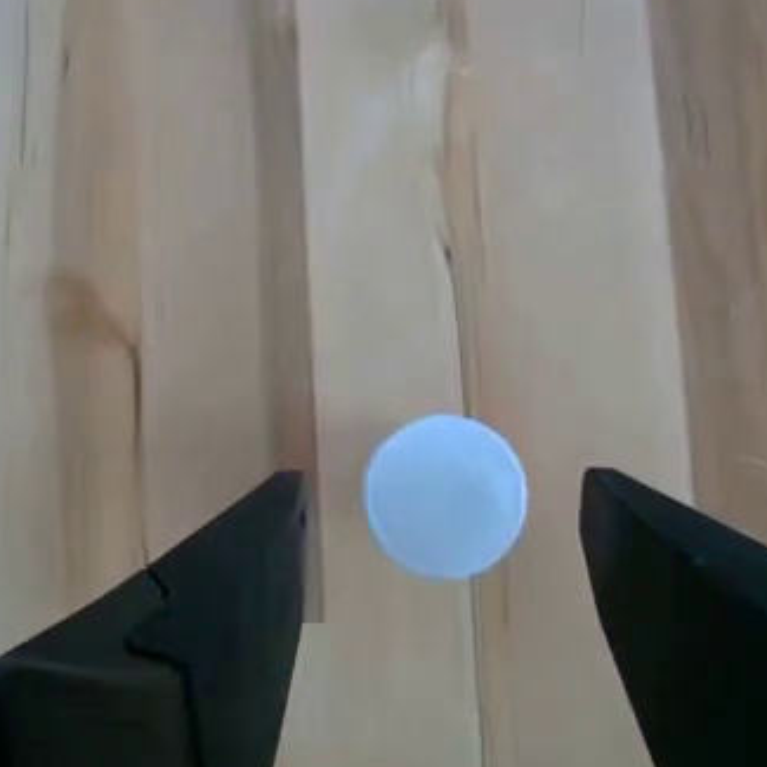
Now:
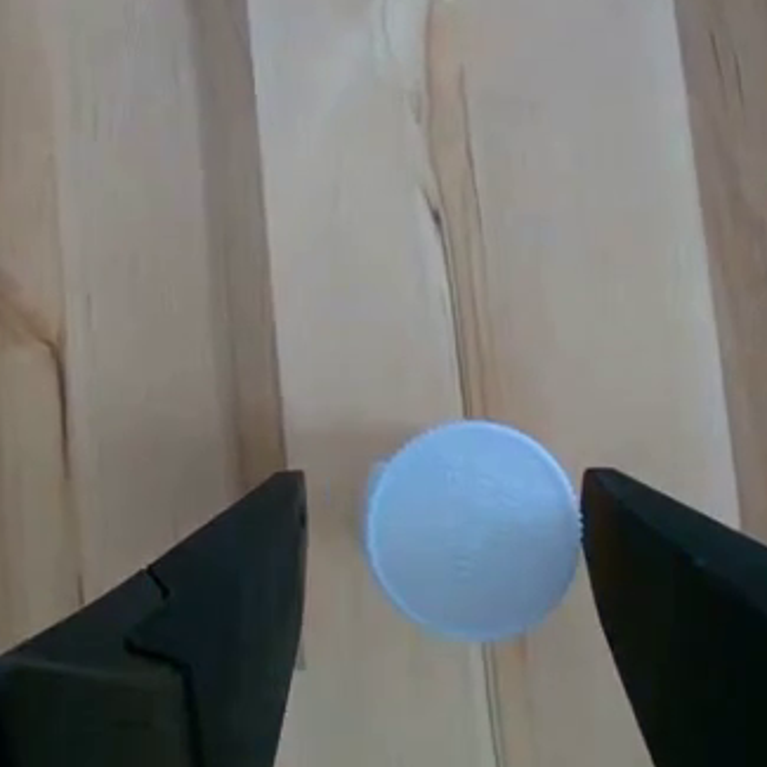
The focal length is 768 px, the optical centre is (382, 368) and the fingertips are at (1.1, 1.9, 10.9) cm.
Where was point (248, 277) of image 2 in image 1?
[292, 294]
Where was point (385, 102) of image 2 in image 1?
[410, 156]
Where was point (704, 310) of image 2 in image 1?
[670, 337]
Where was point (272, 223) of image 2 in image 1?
[312, 251]
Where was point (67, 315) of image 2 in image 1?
[143, 323]
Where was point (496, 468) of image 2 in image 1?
[465, 452]
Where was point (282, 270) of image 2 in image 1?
[319, 289]
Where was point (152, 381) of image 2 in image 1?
[209, 377]
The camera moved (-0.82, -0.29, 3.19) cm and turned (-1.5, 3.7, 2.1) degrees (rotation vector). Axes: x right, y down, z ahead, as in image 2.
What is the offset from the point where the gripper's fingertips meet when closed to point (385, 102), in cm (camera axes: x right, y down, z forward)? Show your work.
Same point in image 1: (410, 156)
Lens distortion: small
Corrected for the turn = (410, 156) rotated by (1.5, -3.7, -2.1) degrees = (352, 134)
Disparity in x = 352 - 385 = -33 px
Pixels from centre = 352 - 382 = -30 px
Depth = (focal length * move right - pixels from centre * move ahead) / disparity = (768 * (-0.82) - (-30) * 3.19) / (-33) = (-629.76 - (-95.7)) / (-33) = -534.06 / (-33) = 16.2 cm
Right of the camera = (x - centre x) * depth / focal length = (385 - 382) * 16.2 / 768 = 0.1 cm
Down from the camera = (y - centre y) * depth / focal length = (102 - 368) * 16.2 / 768 = -5.6 cm
From the fingertips = (right, down, depth) - fingertips = (0.1, -5.6, 16.2) - (1.1, 1.9, 10.9) = (-1.0, -7.5, 5.3) cm
Between the fingers? no
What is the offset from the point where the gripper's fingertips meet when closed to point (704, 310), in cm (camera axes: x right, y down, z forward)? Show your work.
Same point in image 1: (670, 337)
Lens distortion: small
Corrected for the turn = (670, 337) rotated by (1.5, -3.7, -2.1) degrees = (613, 308)
Disparity in x = 613 - 704 = -91 px
Pixels from centre = 613 - 382 = 231 px
Depth = (focal length * move right - pixels from centre * move ahead) / disparity = (768 * (-0.82) - 231 * 3.19) / (-91) = (-629.76 - 736.89) / (-91) = -1366.65 / (-91) = 15.0 cm
Right of the camera = (x - centre x) * depth / focal length = (704 - 382) * 15.0 / 768 = 6.3 cm
Down from the camera = (y - centre y) * depth / focal length = (310 - 368) * 15.0 / 768 = -1.1 cm
From the fingertips = (right, down, depth) - fingertips = (6.3, -1.1, 15.0) - (1.1, 1.9, 10.9) = (5.2, -3.0, 4.1) cm
Between the fingers? no
